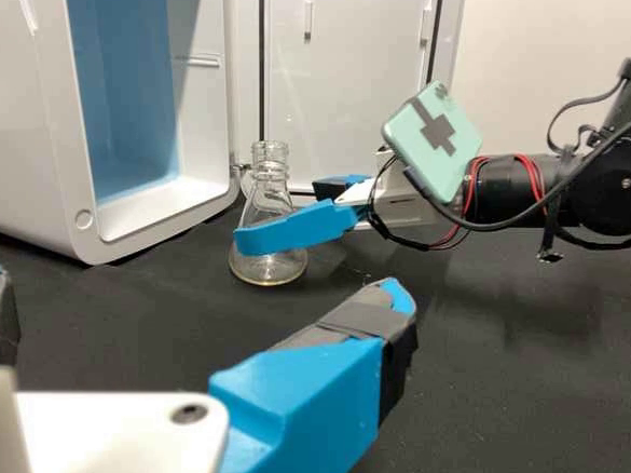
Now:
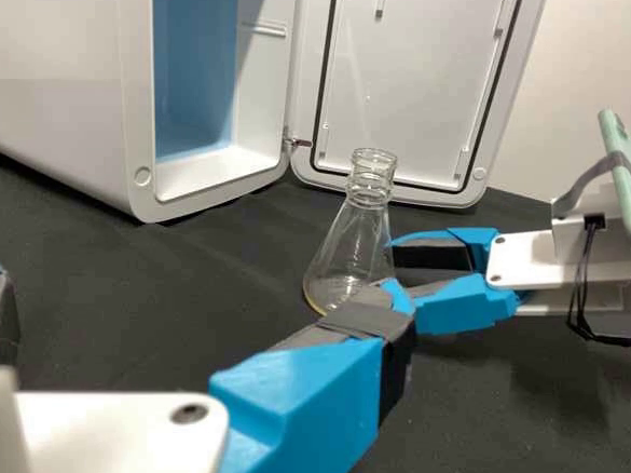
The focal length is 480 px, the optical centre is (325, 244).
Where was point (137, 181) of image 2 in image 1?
[78, 225]
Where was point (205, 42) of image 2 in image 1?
[142, 79]
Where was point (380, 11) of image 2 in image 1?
[308, 33]
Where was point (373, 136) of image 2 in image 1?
[319, 153]
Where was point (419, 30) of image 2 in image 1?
[348, 48]
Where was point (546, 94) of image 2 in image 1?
[480, 96]
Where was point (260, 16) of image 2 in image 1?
[192, 49]
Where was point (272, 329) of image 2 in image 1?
[227, 356]
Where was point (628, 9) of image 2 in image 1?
[543, 8]
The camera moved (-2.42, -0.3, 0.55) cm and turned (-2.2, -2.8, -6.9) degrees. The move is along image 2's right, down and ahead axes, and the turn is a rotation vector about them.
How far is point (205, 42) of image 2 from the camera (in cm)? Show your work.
Same point in image 1: (142, 79)
Lens distortion: small
With the camera's turn undone = (142, 79) rotated by (2.2, 2.8, 6.9) degrees = (188, 42)
Parallax in x = 188 − 205 = -17 px
Pixels from centre = 188 − 325 = -137 px
Depth = (focal length × move right − pixels from centre × move ahead) / parallax = (480 × (-2.42) − (-137) × 0.55) / (-17) = (-1161.6 − (-75.35)) / (-17) = -1086.25 / (-17) = 63.9 cm
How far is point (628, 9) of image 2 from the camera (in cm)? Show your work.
Same point in image 1: (543, 8)
Lens distortion: too large to triangulate
Depth by eye ≈ 63.3 cm
